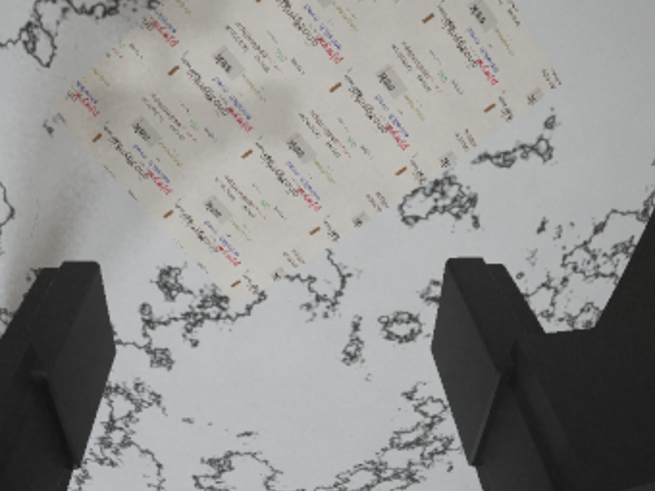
> Which of the spot at (76, 222) or the spot at (388, 482) is the shorter distance from the camera?
The spot at (76, 222) is closest.
> is the spot at (501, 220) nearer to camera compared to the spot at (261, 486)
Write 1 for yes and 0 for no.
1
> For the log: distance between the spot at (76, 222) and the spot at (390, 110)? Round it.
Approximately 25 centimeters.
> please estimate depth for the spot at (390, 110)
Round it.
Approximately 38 centimeters.
